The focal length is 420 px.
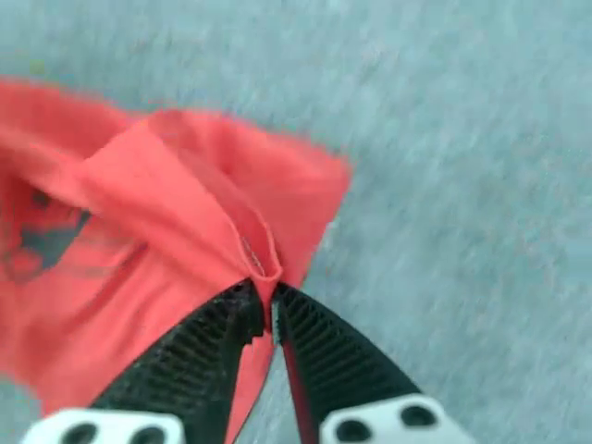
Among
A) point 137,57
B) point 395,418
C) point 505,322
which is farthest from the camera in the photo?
point 505,322

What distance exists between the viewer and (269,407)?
0.295 m

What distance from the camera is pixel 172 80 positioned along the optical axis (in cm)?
27.5

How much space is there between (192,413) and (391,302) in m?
0.244

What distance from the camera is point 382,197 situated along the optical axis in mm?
297

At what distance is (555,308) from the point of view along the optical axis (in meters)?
0.326

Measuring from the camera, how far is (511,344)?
0.323 meters

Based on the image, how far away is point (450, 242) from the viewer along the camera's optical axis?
12.19 inches

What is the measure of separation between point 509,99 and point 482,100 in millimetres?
21

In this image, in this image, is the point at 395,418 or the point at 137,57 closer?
the point at 395,418

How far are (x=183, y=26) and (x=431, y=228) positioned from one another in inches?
8.63

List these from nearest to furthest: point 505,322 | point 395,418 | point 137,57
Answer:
point 395,418, point 137,57, point 505,322

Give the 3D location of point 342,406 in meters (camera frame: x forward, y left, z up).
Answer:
(0.080, -0.010, -0.036)

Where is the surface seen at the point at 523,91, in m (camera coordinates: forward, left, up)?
(0.310, -0.171, 0.092)

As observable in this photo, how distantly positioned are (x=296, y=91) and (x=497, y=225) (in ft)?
0.587

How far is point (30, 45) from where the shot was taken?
0.862ft

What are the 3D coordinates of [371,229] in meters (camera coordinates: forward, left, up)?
(0.298, -0.057, -0.010)

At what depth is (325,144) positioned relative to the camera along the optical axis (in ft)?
0.947

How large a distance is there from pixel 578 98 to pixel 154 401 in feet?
1.181

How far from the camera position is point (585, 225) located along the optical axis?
12.70 inches

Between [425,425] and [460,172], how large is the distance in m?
0.262

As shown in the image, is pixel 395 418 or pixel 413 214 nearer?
pixel 395 418

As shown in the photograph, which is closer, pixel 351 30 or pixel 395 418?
pixel 395 418
